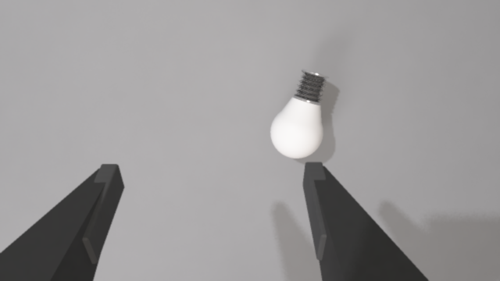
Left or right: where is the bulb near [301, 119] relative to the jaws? From what I can see, right.
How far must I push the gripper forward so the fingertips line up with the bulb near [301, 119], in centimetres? It's 8.0 cm.
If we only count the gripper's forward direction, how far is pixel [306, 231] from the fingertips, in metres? Looks like 0.073 m.
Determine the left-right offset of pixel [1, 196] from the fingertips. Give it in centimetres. 14.3 cm to the left, approximately.
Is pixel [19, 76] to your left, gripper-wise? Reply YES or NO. YES
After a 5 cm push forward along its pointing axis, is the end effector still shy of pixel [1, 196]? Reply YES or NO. YES
